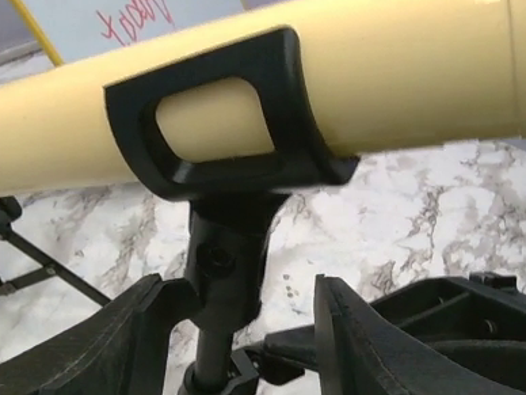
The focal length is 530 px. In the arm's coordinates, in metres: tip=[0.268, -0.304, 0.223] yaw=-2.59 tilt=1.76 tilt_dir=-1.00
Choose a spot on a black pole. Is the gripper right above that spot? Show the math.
Black pole: at (214, 353)
Where the gripper would land: (242, 289)
Offset right in the picture ≈ -0.005 m
Offset up in the picture ≈ 0.005 m (measured parallel to the ground, though from here the point appears below the landing spot)
Picture right, in the arm's axes = (cos(yaw), sin(yaw)) = (cos(-2.59), sin(-2.59)) = (-0.852, -0.524)
Picture up, in the arm's axes = (-sin(yaw), cos(yaw)) = (0.524, -0.852)
Move = offset right · picture right + offset up · picture up = -0.005 · (-0.852, -0.524) + 0.005 · (0.524, -0.852) = (0.007, -0.002) m
Target = tip + move = (0.268, -0.304) + (0.007, -0.002) = (0.275, -0.306) m
Distance to move = √(0.007² + (-0.002)²) = 0.007 m
Lined up (within 0.02 m)? 0.007 < 0.02, so yes
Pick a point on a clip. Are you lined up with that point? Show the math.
Clip: at (223, 121)
Where the gripper would land: (242, 289)
Offset right in the picture ≈ -0.010 m
Offset up in the picture ≈ -0.008 m (measured parallel to the ground, though from here the point appears above the landing spot)
Picture right, in the arm's axes = (cos(yaw), sin(yaw)) = (cos(-2.59), sin(-2.59)) = (-0.852, -0.524)
Picture up, in the arm's axes = (-sin(yaw), cos(yaw)) = (0.524, -0.852)
Move = offset right · picture right + offset up · picture up = -0.010 · (-0.852, -0.524) + (-0.008) · (0.524, -0.852) = (0.004, 0.012) m
Target = tip + move = (0.268, -0.304) + (0.004, 0.012) = (0.272, -0.292) m
Distance to move = √(0.004² + 0.012²) = 0.013 m
Lined up (within 0.02 m)? 0.013 < 0.02, so yes
